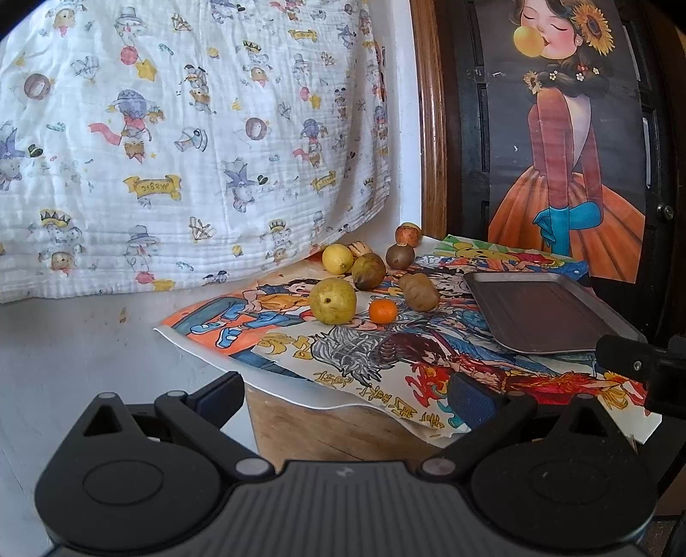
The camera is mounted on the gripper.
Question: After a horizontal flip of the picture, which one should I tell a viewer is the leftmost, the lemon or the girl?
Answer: The girl

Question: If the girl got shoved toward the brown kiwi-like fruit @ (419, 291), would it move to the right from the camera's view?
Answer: No

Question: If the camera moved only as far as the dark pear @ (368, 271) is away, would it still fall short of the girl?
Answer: Yes

